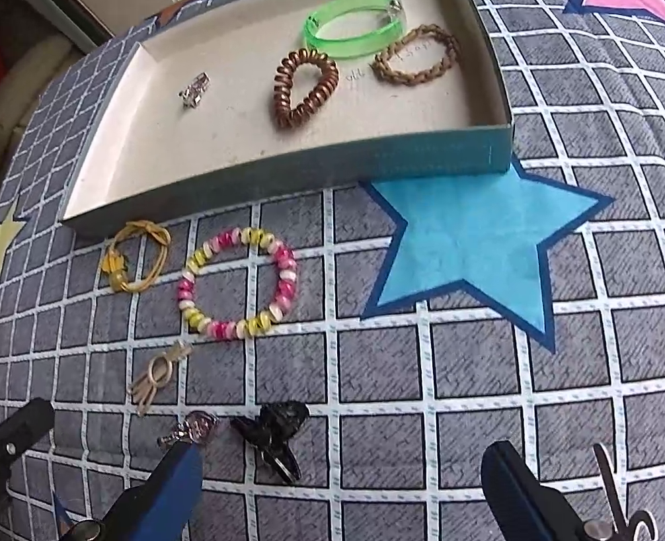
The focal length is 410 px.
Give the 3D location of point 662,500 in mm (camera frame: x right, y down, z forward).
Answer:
(147, 93, 113)

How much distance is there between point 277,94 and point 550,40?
18.9 cm

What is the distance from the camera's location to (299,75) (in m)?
0.260

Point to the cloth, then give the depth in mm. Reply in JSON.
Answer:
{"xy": [484, 418], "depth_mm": 154}

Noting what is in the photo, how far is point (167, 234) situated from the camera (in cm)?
23.2

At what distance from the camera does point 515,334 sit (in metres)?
0.163

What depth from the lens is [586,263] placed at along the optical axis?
0.164m

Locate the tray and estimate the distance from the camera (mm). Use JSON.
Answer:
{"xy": [285, 160], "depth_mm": 196}

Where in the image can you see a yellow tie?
(137,256)

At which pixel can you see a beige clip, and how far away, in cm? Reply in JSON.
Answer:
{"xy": [160, 378], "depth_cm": 20.8}

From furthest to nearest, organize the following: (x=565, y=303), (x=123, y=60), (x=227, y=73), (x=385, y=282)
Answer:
(x=123, y=60) > (x=227, y=73) > (x=385, y=282) > (x=565, y=303)

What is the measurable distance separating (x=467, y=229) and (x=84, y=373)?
25.0 centimetres

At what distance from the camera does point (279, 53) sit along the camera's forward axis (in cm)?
27.9

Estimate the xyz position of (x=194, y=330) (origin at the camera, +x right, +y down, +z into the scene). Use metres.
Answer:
(-0.076, 0.031, 0.214)

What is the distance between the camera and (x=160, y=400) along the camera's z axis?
20.5cm

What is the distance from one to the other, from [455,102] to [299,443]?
7.89 inches

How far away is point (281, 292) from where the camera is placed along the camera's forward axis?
0.198m

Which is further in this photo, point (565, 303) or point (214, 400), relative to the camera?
point (214, 400)

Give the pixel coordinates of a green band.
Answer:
(352, 28)

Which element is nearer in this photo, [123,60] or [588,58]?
[588,58]

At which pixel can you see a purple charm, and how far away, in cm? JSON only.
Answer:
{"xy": [193, 429], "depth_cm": 18.8}

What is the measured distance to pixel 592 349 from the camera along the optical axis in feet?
0.490

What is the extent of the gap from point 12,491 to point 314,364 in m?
0.295
